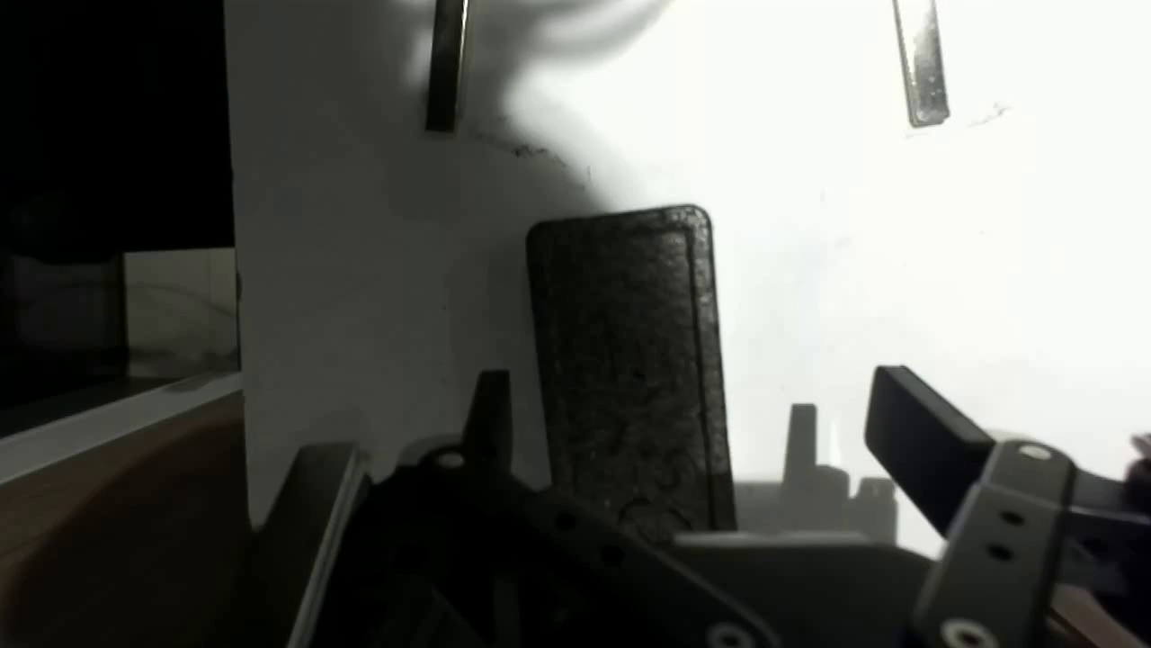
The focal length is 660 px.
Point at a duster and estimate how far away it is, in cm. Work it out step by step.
Pixel: (625, 334)
Edges: (540, 387), (722, 370)
Apparent size = sqrt((722 - 540)**2 + (387 - 370)**2) = 183 px
True size ~ 5.2 cm
Distance = focal length * true size / apparent size = 660 * 5.2 / 183 = 18.8 cm
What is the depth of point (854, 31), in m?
0.190
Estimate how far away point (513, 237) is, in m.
0.207
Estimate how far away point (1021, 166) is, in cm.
18.6
